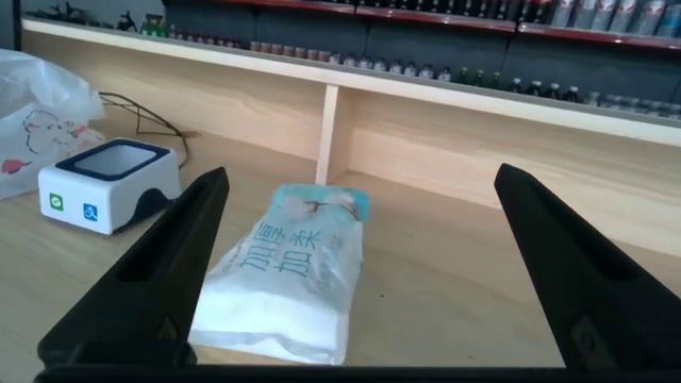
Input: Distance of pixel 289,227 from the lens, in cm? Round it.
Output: Approx. 29 cm
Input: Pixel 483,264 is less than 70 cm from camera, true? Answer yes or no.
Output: Yes
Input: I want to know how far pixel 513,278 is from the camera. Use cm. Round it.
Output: Approx. 40 cm
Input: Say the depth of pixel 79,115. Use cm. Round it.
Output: Approx. 49 cm
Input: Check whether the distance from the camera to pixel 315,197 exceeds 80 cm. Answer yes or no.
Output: No
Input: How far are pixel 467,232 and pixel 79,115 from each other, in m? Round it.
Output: Approx. 0.57 m
